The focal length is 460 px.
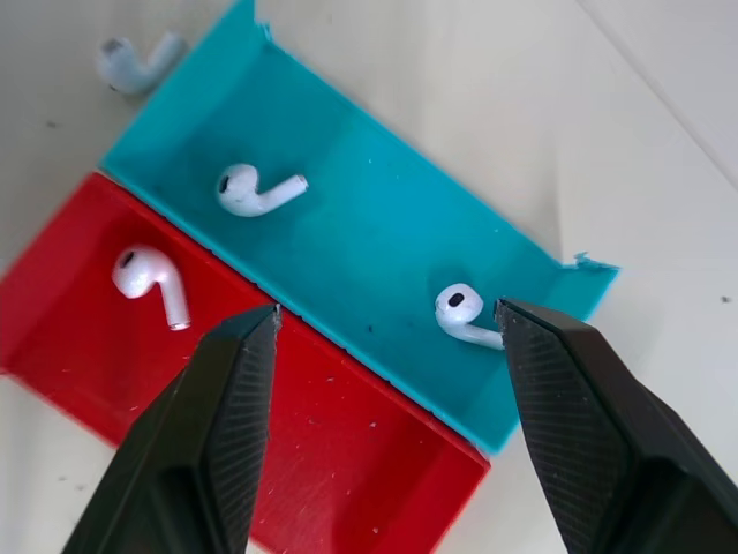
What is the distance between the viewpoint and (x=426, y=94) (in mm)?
252

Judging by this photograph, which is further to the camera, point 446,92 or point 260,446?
point 446,92

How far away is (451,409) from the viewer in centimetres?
22.5

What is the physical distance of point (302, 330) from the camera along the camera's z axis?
0.722ft

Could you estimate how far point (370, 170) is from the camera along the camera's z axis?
245 millimetres

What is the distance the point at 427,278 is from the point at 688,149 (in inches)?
7.15

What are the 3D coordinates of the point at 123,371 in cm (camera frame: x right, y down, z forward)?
(-11.1, 4.4, 21.1)

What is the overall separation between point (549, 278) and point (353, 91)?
0.15 metres

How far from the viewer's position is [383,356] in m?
0.23

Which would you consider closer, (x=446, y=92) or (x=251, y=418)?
(x=251, y=418)

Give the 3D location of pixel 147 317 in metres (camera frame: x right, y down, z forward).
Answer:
(-0.101, 0.020, 0.213)

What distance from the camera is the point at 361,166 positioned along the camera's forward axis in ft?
0.80

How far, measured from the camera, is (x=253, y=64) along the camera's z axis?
0.24 metres

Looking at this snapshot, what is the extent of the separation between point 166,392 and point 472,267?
19.9 cm

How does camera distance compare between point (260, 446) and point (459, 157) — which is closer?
point (260, 446)

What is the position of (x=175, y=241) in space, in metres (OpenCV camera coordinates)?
(-0.087, -0.016, 0.211)

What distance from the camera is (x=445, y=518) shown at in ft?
0.73

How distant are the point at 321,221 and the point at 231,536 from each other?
18.3cm

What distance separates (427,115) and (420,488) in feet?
0.64

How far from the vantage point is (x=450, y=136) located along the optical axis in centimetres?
25.4
